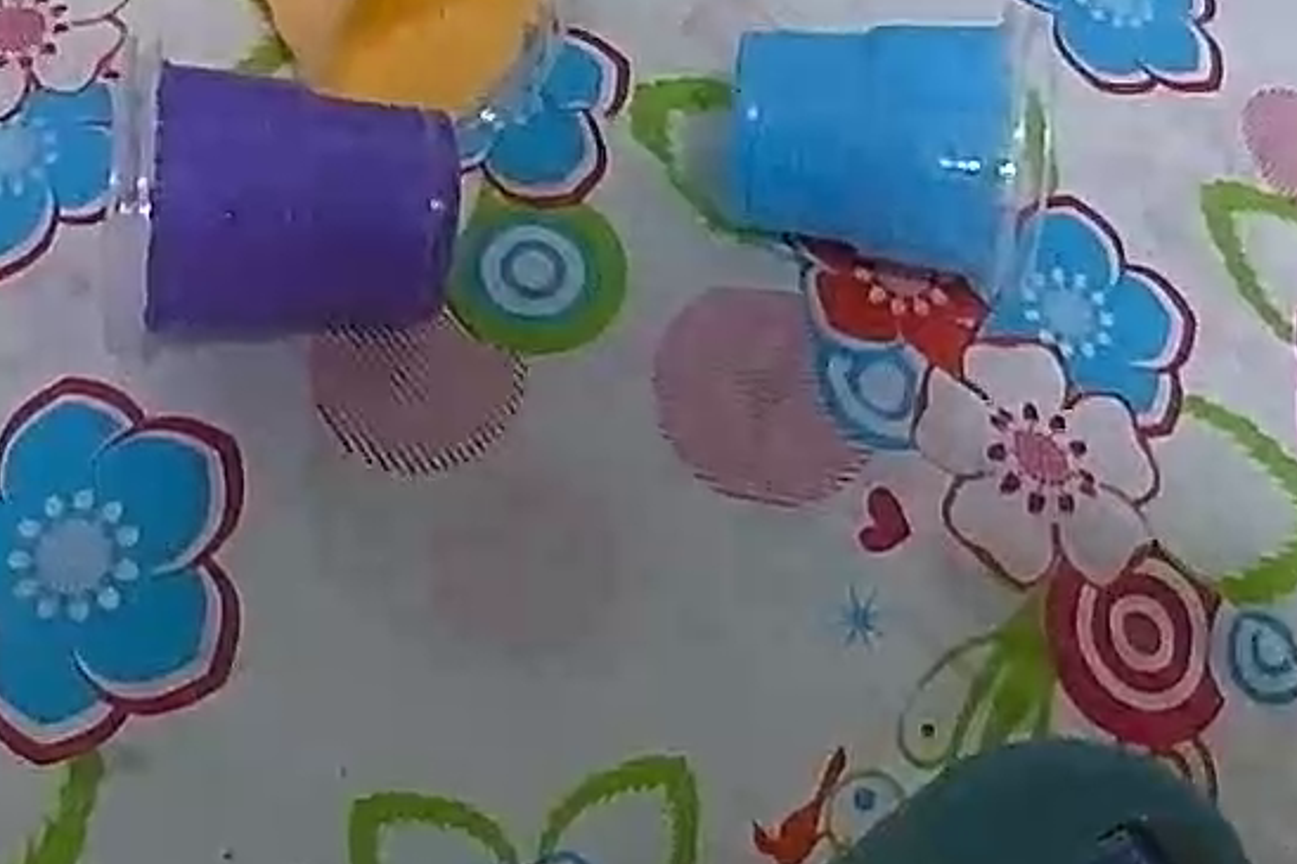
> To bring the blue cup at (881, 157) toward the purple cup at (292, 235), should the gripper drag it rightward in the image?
No.
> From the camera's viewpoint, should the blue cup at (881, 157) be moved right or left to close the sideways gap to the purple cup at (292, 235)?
Left.
